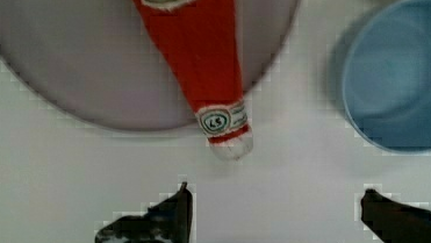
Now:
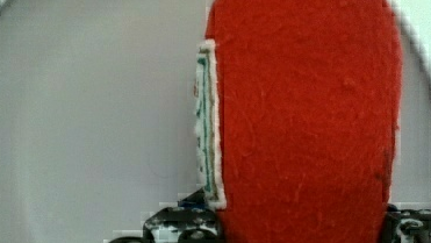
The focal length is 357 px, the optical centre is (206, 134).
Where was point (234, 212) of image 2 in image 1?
moved
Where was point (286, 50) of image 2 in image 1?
out of view
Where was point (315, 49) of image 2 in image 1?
out of view
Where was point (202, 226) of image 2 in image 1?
on the gripper
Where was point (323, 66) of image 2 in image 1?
out of view
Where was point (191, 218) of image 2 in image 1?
on the gripper
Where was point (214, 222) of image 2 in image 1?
on the gripper
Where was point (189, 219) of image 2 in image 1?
on the gripper
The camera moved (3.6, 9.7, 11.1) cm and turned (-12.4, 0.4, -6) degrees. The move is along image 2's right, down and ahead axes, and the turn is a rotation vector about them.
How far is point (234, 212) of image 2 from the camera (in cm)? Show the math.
In image 1: it moved, so can't triangulate
Depth ≈ 11.4 cm
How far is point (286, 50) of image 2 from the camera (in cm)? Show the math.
In image 1: out of view, so can't triangulate
Depth ≈ 10.5 cm
